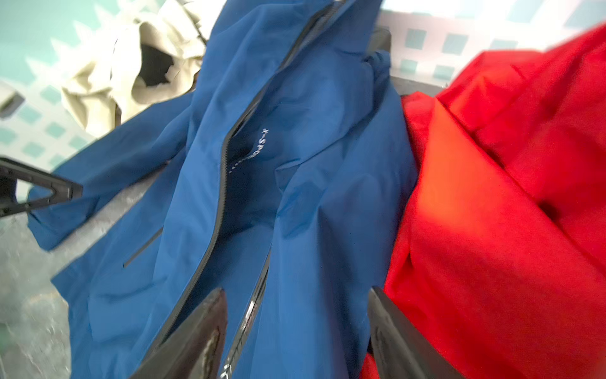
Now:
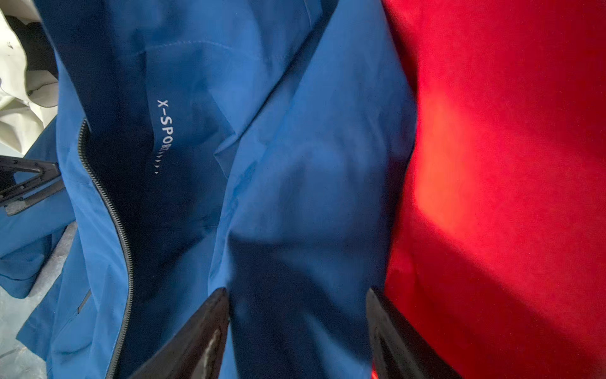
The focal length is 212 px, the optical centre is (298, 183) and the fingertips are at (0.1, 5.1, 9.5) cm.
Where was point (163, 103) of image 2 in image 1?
[265, 131]
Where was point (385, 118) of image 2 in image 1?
[401, 172]
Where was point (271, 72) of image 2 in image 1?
[339, 133]
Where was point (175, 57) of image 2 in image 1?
[289, 111]
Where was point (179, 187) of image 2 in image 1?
[240, 186]
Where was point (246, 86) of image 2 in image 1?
[321, 136]
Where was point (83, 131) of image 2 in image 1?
[229, 137]
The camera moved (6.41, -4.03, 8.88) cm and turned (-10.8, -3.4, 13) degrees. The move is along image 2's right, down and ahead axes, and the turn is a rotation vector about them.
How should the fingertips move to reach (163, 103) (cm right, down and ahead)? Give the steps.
Same point in image 1: (265, 131)
Lens distortion: small
Corrected for the turn = (265, 131) rotated by (10.8, 3.4, -13) degrees = (260, 95)
Parallax in x = 260 − 163 = 97 px
Pixels from centre = 260 − 298 = -38 px
Depth = (focal length × move right − pixels from centre × move ahead) / parallax = (212 × 6.41 − (-38) × 8.88) / 97 = (1358.92 − (-337.44)) / 97 = 1696.36 / 97 = 17.5 cm
Right of the camera ≈ -11.2 cm
Down from the camera ≈ -6.2 cm
From the fingertips = (right, down, depth) − fingertips = (-11.2, -6.2, 17.5) − (0.1, 5.1, 9.5) = (-11.3, -11.3, 8.0) cm
Between the fingers? no
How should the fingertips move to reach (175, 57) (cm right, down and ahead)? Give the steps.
Same point in image 1: (289, 111)
Lens distortion: small
Corrected for the turn = (289, 111) rotated by (10.8, 3.4, -13) degrees = (279, 66)
Parallax in x = 279 − 175 = 104 px
Pixels from centre = 279 − 298 = -19 px
Depth = (focal length × move right − pixels from centre × move ahead) / parallax = (212 × 6.41 − (-19) × 8.88) / 104 = (1358.92 − (-168.72)) / 104 = 1527.64 / 104 = 14.7 cm
Right of the camera ≈ -8.5 cm
Down from the camera ≈ -8.2 cm
From the fingertips = (right, down, depth) − fingertips = (-8.5, -8.2, 14.7) − (0.1, 5.1, 9.5) = (-8.6, -13.3, 5.2) cm
Between the fingers? no
